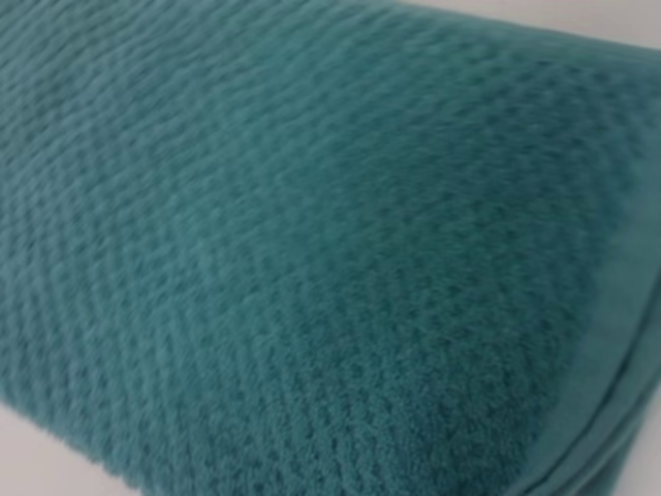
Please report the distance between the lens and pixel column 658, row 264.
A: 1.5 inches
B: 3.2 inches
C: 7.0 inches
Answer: C
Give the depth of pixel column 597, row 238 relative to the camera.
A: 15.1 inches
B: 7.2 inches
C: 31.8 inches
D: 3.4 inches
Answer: B
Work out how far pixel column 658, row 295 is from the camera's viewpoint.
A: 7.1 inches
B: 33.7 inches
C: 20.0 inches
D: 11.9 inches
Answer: A
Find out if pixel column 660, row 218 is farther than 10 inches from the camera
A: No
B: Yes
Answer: A
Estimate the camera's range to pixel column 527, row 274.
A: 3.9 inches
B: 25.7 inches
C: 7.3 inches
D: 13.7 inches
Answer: C
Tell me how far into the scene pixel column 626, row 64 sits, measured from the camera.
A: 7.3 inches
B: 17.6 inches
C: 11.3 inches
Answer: A
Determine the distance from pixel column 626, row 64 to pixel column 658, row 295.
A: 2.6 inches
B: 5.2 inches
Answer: A
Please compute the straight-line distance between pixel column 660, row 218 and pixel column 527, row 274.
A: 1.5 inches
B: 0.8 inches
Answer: A
